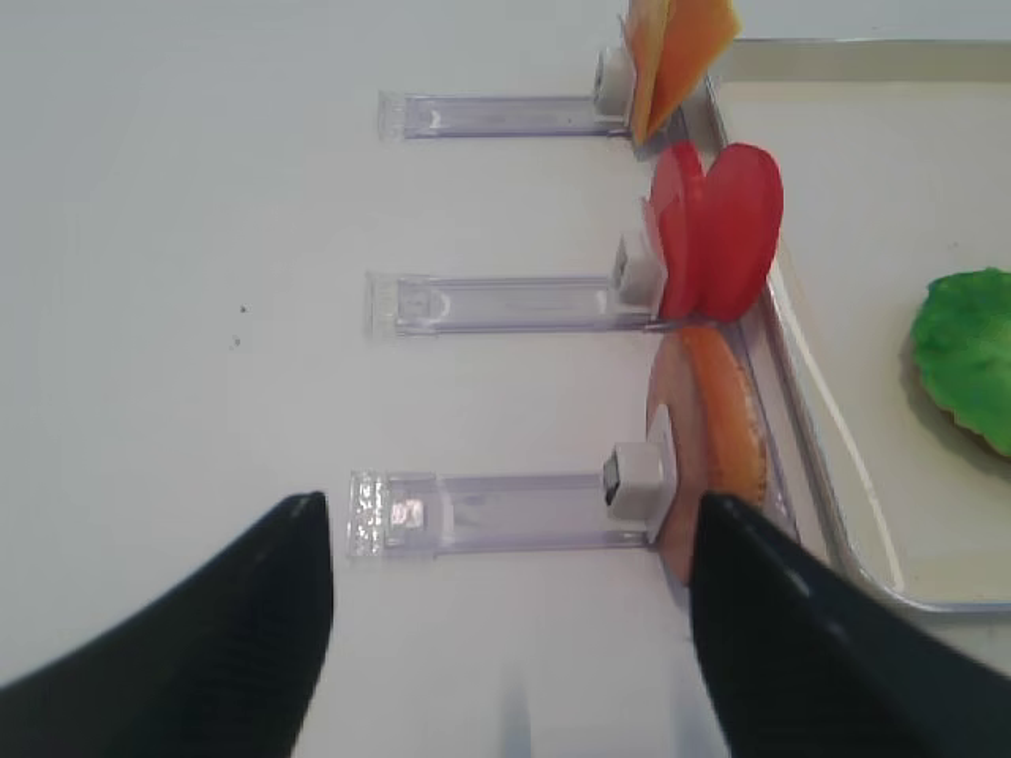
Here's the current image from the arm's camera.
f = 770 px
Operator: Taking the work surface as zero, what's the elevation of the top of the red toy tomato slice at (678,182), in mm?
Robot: 81 millimeters.
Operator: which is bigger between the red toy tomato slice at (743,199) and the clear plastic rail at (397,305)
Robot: The clear plastic rail.
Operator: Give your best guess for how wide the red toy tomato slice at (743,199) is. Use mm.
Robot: 31 millimeters.
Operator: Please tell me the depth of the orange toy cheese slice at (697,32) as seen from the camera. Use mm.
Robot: 421 millimeters.
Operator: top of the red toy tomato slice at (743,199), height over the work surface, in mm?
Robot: 84 millimeters.
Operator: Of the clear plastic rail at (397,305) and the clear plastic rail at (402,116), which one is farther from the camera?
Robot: The clear plastic rail at (402,116).
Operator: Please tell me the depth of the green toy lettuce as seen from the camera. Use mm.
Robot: 365 millimeters.
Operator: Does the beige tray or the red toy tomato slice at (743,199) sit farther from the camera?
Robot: The beige tray.
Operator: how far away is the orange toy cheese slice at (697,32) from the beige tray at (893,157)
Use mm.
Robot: 146 millimeters.
